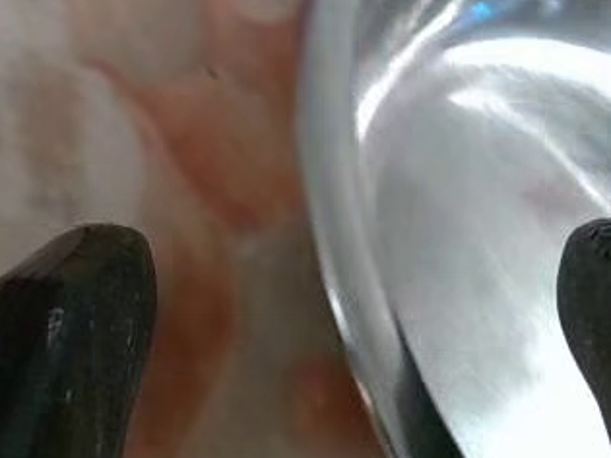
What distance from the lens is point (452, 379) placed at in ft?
0.474

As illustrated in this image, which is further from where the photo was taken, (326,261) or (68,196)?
(68,196)

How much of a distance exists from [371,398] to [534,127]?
4.07 inches

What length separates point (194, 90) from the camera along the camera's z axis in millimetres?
145

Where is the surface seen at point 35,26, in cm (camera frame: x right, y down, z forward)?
(-4.7, -3.5, 13.6)

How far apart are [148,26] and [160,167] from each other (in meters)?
0.029

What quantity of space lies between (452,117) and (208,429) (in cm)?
8.2

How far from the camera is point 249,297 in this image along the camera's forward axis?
0.447 feet

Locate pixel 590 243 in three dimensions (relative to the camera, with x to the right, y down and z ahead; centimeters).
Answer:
(3.5, 0.2, 9.8)

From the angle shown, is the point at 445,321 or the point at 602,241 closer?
the point at 602,241

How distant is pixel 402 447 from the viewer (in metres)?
0.091

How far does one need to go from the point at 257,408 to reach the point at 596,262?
60 mm

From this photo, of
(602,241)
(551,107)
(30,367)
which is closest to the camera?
(30,367)

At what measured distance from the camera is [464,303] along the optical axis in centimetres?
15.0

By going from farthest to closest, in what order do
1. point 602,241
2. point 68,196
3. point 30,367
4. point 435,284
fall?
point 435,284, point 68,196, point 602,241, point 30,367

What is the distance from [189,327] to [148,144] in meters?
0.033

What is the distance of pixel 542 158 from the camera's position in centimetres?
17.4

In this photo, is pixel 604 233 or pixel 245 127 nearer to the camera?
pixel 604 233

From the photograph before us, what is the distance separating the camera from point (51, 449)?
0.065 meters

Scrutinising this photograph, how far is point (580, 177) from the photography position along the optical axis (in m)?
0.178

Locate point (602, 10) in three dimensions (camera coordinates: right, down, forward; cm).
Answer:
(6.7, -5.0, 17.7)

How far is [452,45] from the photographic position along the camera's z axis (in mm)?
165

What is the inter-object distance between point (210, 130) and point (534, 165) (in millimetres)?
73
